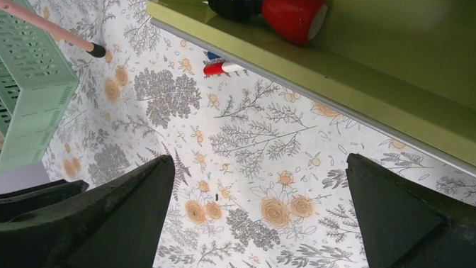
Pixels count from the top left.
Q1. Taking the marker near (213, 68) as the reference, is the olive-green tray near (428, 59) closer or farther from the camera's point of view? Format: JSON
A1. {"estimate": "closer"}

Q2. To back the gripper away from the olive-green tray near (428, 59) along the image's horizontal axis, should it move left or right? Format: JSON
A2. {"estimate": "left"}

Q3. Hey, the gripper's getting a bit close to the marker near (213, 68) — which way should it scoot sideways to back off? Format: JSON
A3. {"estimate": "right"}

